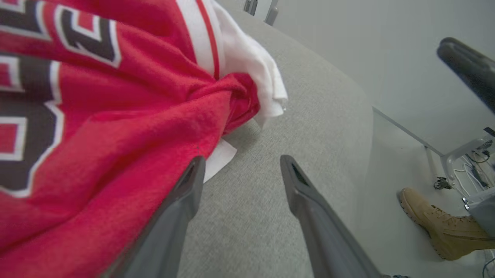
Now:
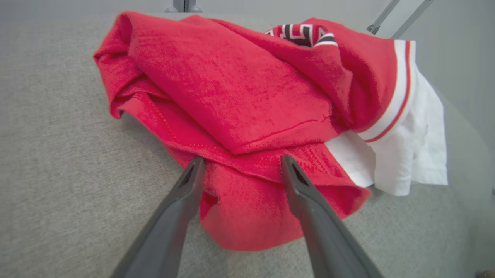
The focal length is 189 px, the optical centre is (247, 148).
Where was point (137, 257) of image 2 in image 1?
on the gripper
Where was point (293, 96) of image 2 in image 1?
out of view
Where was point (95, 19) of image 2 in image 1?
out of view
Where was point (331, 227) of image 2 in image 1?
on the gripper
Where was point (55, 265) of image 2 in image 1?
out of view
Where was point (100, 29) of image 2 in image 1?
out of view
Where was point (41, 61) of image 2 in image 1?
out of view
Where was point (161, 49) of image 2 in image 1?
out of view
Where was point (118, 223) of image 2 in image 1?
out of view
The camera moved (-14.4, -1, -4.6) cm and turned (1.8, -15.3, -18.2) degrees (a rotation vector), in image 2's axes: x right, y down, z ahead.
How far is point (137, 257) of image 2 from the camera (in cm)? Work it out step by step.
Same point in image 1: it moves with the camera, so can't triangulate
Depth by eye ≈ 5.5 cm
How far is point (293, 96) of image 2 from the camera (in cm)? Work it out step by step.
Same point in image 1: out of view, so can't triangulate
Depth by eye ≈ 13.4 cm
